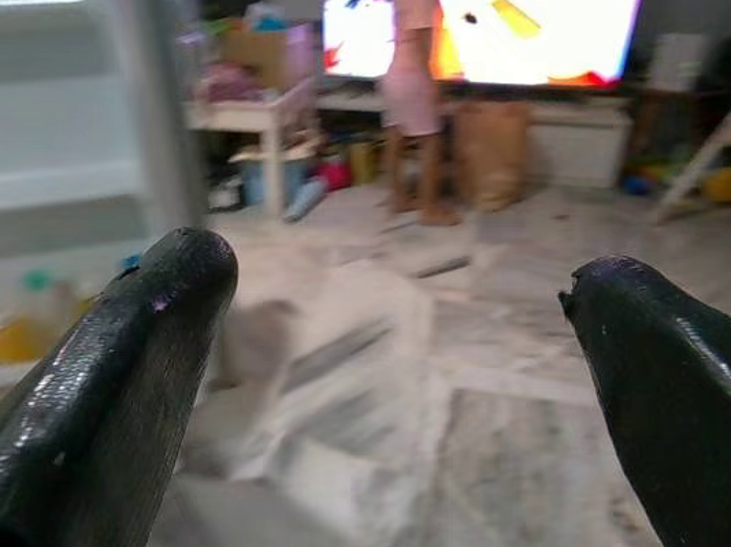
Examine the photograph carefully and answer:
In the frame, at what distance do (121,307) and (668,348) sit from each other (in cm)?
7.1

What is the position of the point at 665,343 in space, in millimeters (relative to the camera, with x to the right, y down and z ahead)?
(40, 9, 75)

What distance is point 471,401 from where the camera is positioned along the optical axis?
121.9 centimetres

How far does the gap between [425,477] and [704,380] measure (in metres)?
1.050

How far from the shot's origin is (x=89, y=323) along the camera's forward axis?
0.217 ft

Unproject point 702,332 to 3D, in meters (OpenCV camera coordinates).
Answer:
(0.043, 0.008, 0.072)

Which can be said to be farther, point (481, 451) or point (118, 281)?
point (481, 451)

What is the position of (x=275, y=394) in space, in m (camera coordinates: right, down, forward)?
(-0.198, 0.265, 1.225)

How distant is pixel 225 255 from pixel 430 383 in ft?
3.918

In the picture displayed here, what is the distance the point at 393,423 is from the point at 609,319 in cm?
111.5

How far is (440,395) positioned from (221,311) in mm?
1171

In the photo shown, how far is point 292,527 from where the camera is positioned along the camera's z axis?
96.1cm

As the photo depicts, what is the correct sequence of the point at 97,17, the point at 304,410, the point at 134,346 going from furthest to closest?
the point at 304,410, the point at 97,17, the point at 134,346

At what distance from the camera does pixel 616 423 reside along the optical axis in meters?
0.092

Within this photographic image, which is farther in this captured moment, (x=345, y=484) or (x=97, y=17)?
(x=345, y=484)

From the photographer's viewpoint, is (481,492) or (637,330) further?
(481,492)

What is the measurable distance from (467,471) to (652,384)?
105.7 cm

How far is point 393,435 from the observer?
3.718 ft

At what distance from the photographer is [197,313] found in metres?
0.084

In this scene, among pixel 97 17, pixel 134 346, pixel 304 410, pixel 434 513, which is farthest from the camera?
pixel 304 410

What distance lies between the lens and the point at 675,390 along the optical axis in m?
0.074

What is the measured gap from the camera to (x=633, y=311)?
8.2 cm

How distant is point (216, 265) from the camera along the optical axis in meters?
0.099
